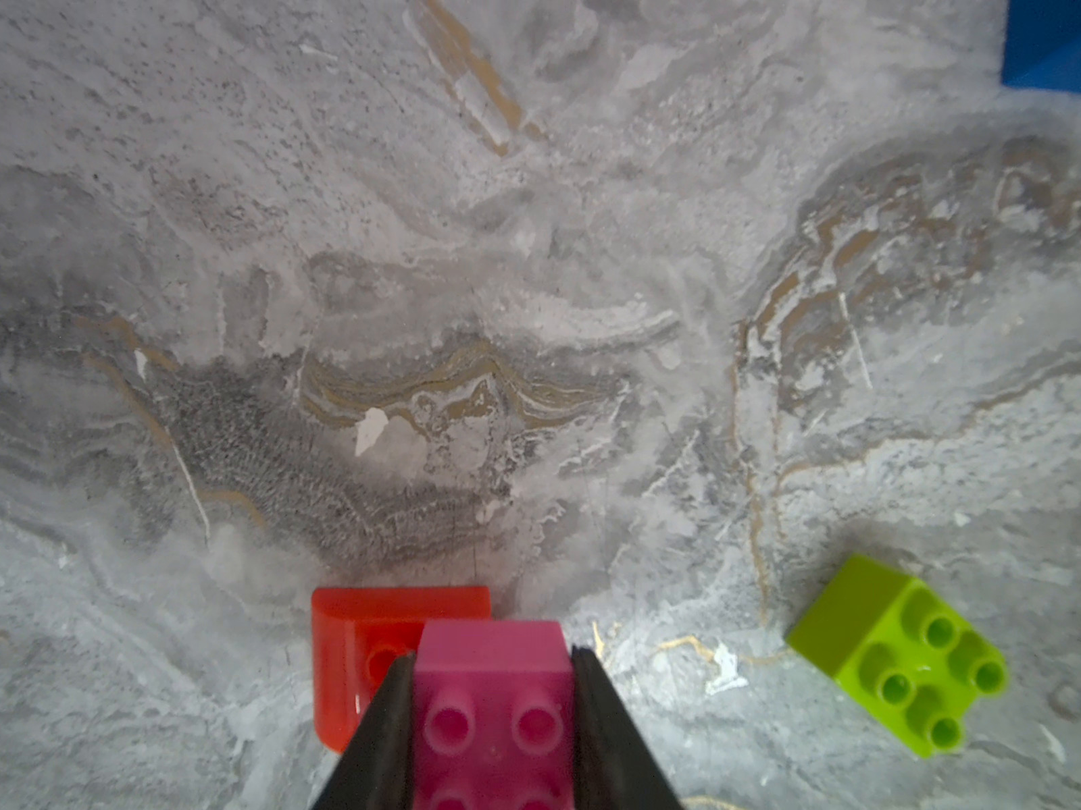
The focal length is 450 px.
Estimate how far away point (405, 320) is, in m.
0.119
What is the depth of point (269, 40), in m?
0.115
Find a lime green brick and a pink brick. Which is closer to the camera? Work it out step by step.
Lime green brick: at (880, 634), depth ≈ 11.0 cm
Pink brick: at (492, 670), depth ≈ 7.8 cm
Compare the depths: 7.8 < 11.0
Closer: pink brick
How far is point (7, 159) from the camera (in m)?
0.114
